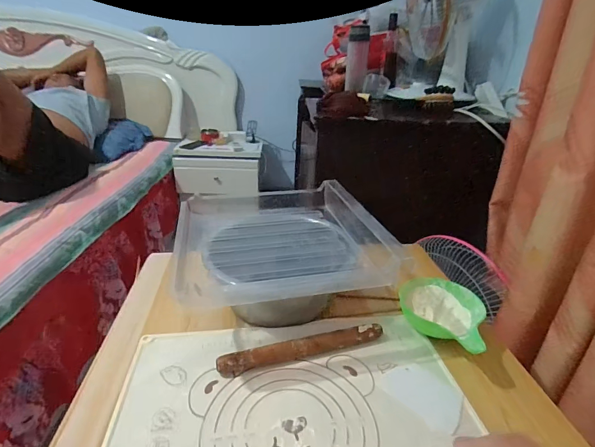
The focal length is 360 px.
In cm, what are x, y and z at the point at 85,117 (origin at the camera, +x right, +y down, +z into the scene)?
(-97.0, -48.4, 164.6)

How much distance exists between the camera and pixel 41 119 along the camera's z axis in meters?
1.22

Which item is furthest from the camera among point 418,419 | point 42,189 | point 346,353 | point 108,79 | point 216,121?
point 216,121

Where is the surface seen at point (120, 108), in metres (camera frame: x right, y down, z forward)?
(-0.968, -0.632, 1.972)

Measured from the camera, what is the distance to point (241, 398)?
1.719 ft

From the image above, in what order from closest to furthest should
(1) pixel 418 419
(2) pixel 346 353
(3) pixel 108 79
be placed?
(1) pixel 418 419
(2) pixel 346 353
(3) pixel 108 79

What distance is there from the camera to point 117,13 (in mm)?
2116

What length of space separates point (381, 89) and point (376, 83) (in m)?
0.03

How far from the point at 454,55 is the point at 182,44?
152.7 centimetres

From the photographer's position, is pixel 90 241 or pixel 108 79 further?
pixel 108 79

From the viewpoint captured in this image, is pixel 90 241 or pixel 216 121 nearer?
pixel 90 241

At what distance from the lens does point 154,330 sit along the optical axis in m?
0.65

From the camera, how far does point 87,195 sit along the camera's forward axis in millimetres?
1339

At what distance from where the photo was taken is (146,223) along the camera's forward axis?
1614 mm

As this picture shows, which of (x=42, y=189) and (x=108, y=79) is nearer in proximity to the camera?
(x=42, y=189)

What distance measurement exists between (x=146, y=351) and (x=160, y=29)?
204.4cm

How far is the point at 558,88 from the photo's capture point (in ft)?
2.41

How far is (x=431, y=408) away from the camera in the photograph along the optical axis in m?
0.51

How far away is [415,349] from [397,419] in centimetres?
14.1

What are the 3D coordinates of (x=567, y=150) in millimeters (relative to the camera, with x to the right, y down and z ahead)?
(484, -131, 644)

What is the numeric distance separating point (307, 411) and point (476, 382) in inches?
11.01

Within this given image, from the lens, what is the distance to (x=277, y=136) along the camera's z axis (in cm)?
224.6

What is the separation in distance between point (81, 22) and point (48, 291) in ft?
6.40
